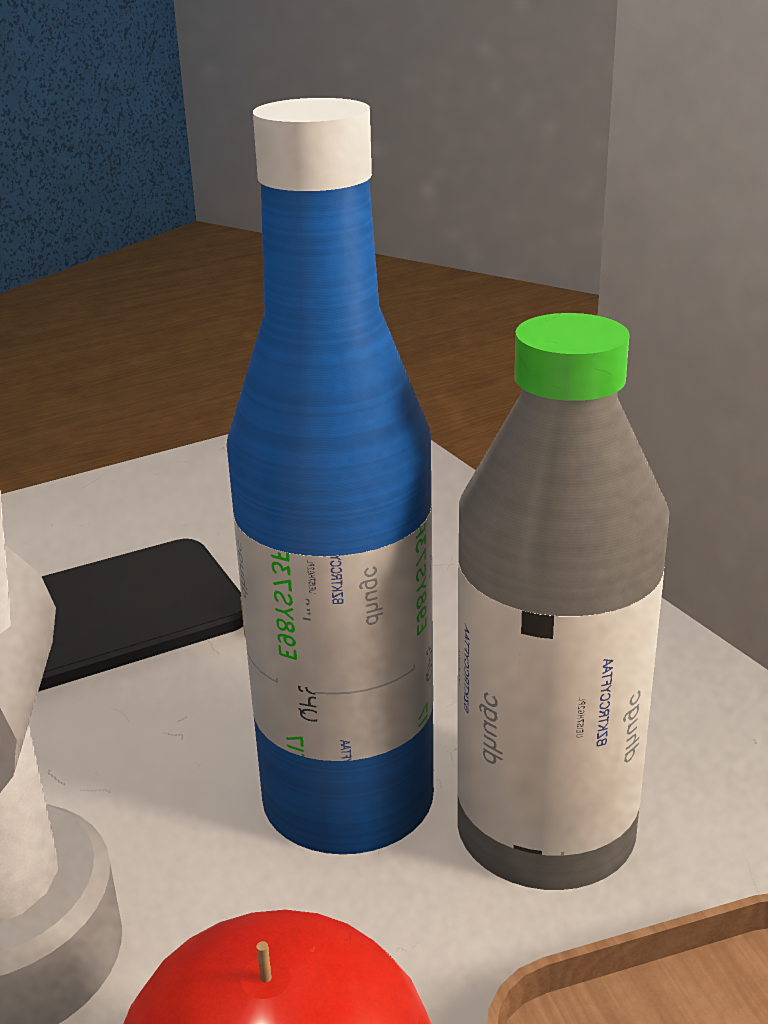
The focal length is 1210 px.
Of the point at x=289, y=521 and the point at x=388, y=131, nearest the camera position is the point at x=289, y=521.
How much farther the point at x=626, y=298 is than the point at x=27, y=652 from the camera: 46.1 cm.
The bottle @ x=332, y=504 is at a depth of 33.4 cm.
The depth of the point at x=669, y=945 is 35.4 cm.
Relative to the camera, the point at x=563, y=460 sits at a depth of 32.2 cm.
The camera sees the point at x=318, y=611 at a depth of 35.2 cm.
